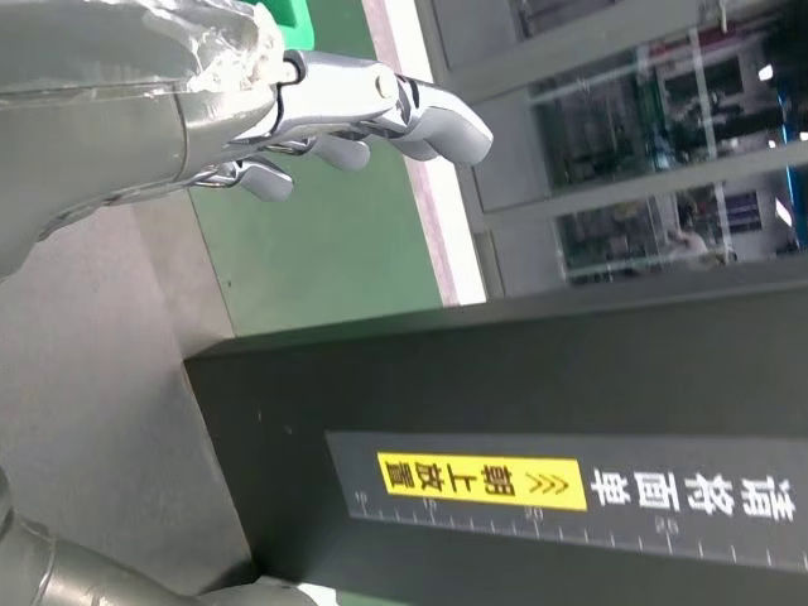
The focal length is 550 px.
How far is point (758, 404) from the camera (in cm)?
17.2
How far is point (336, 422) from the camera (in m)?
0.273
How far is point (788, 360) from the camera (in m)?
0.165
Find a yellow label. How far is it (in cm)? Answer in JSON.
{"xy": [532, 482], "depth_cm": 22.3}
